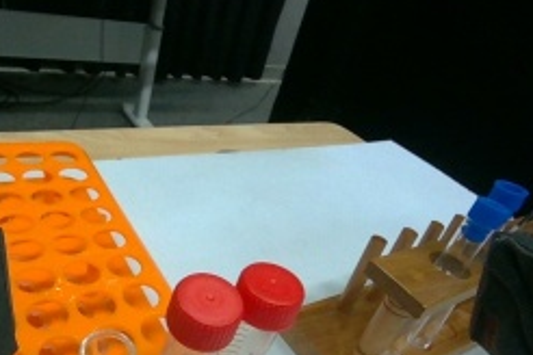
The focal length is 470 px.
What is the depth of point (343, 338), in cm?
28.5
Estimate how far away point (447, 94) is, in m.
1.094
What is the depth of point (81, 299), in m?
0.218
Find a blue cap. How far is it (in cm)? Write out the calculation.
Pixel: (488, 213)
Edges: (464, 236), (497, 202)
Size in pixels = √((497 − 464)² + (236 − 202)²) = 47 px
Real size ≈ 2.2 cm
Distance = focal length × real size / size in pixels = 470 × 2.2 / 47 = 22.0 cm
